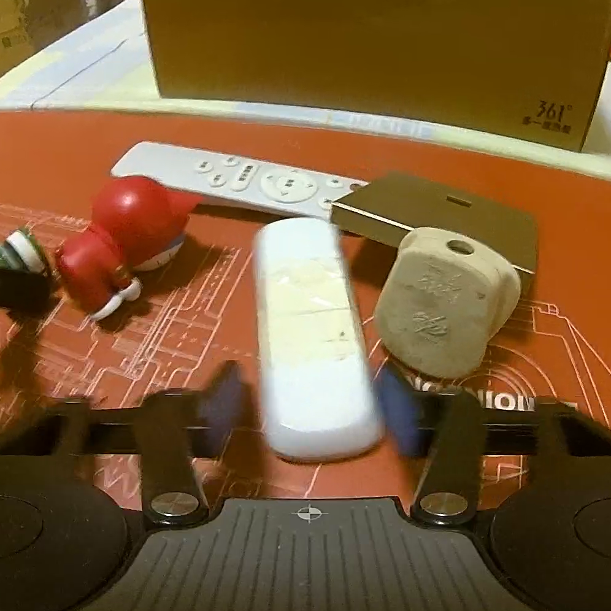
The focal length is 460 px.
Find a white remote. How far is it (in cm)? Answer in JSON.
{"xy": [318, 403], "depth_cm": 14.5}
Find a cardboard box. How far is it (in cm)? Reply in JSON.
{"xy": [437, 24], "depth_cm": 25.0}
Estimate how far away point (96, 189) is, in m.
0.261
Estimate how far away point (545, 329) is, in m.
0.181
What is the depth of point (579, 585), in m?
0.037
